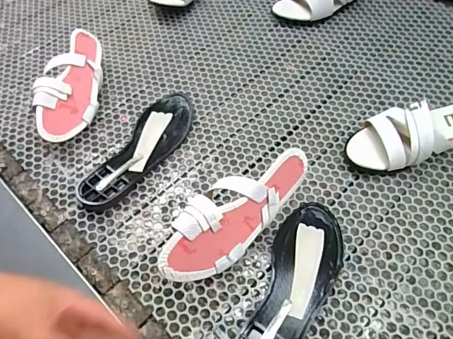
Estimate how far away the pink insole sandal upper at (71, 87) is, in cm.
67.4
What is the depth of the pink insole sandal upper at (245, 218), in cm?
52.2
